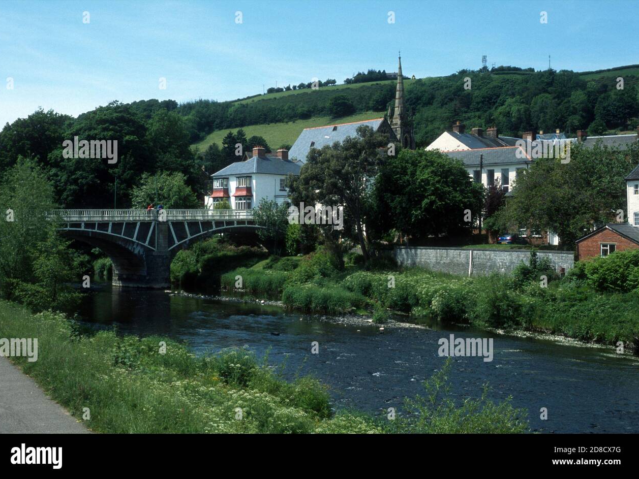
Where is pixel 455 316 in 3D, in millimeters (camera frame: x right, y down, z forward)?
(8788, 4952, 39681)

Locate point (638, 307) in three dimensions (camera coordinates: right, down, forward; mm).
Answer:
(16714, 3567, 32261)

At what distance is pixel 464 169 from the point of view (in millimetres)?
56365

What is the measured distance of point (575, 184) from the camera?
141 feet

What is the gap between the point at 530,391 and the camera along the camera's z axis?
2316cm

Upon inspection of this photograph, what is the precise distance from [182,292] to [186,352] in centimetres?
3488

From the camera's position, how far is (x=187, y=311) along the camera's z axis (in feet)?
150

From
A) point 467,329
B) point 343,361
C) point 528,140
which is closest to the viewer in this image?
point 343,361

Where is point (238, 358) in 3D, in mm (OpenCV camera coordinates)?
(-2966, 4337, 22373)

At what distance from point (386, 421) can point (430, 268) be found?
1333 inches

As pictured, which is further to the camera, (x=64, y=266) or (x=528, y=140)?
(x=528, y=140)

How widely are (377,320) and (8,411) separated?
2847 cm

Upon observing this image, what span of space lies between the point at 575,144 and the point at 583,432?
39.1 m

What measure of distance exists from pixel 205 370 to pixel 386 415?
21.7ft

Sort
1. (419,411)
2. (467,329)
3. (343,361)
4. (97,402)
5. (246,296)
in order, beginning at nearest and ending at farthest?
(97,402) → (419,411) → (343,361) → (467,329) → (246,296)

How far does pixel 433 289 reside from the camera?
41830 millimetres

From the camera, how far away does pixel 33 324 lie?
71.2 ft

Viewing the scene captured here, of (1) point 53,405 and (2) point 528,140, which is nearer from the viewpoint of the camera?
(1) point 53,405

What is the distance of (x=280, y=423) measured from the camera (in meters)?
14.7

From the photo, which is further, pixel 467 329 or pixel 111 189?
pixel 111 189

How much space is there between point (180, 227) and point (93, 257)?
19.9 meters

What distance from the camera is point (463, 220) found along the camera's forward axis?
5596cm

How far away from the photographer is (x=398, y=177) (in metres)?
54.5
